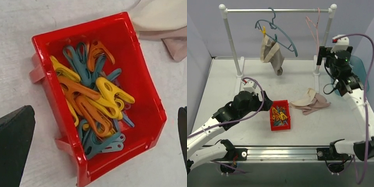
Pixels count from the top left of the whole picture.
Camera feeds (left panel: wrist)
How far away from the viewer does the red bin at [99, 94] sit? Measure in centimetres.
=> Estimated at 33.9 centimetres.
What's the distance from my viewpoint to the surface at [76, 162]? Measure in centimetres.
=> The camera is 28.5 centimetres from the surface at [76, 162].
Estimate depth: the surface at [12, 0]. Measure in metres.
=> 0.348 metres.
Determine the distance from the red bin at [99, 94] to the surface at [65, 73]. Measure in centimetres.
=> Best guess: 5.0 centimetres.
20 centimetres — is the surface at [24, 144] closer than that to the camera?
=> Yes
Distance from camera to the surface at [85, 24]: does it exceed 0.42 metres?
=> No
